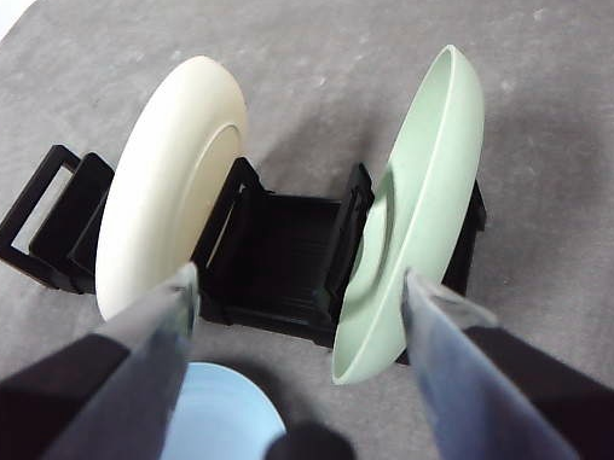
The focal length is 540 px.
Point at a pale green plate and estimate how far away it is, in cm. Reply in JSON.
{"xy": [418, 215], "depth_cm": 21.9}
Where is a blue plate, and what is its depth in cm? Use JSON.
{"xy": [220, 421], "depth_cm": 38.3}
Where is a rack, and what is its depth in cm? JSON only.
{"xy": [266, 251], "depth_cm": 45.1}
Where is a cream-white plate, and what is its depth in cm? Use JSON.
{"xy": [166, 197], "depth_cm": 31.1}
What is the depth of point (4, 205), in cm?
64.3
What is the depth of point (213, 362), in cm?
41.8
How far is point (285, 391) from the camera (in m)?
0.382
